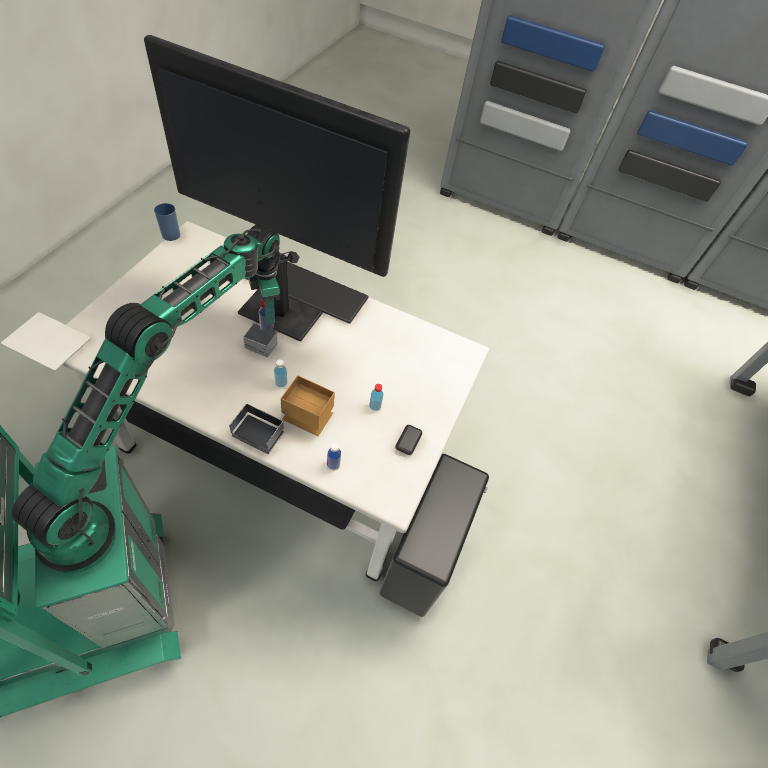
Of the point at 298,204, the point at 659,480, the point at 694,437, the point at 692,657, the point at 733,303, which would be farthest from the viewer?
the point at 733,303

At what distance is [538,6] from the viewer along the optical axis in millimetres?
2704

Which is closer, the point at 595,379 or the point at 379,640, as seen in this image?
the point at 379,640

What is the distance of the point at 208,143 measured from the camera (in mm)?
1505

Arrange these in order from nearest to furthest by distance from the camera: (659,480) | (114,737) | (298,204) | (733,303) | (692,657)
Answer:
(298,204)
(114,737)
(692,657)
(659,480)
(733,303)

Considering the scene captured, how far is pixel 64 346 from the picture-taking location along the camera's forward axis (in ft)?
5.746

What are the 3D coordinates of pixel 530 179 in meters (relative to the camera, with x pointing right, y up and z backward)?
(0.913, 1.274, -3.367)

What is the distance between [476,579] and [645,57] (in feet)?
8.618

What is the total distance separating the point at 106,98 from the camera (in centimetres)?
292.7

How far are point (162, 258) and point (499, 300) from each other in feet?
6.236

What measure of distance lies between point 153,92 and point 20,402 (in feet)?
6.524

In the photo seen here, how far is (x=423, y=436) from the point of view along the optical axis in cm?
171.7

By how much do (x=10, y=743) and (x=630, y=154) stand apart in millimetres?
3746

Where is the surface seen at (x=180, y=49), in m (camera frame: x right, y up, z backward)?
(-0.506, 0.832, -1.344)

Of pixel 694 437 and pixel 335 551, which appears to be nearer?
pixel 335 551

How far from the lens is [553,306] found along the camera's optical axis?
3209 millimetres

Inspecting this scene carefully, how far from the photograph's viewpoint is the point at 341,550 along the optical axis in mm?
2220

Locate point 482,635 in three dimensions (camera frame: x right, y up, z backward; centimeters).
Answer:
(38.1, -97.3, -209.0)

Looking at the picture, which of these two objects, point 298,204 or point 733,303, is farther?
point 733,303

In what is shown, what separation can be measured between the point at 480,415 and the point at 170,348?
1.512 meters

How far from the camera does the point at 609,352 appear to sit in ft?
9.981

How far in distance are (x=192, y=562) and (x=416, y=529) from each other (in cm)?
93.4

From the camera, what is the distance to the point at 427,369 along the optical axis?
187.6 cm
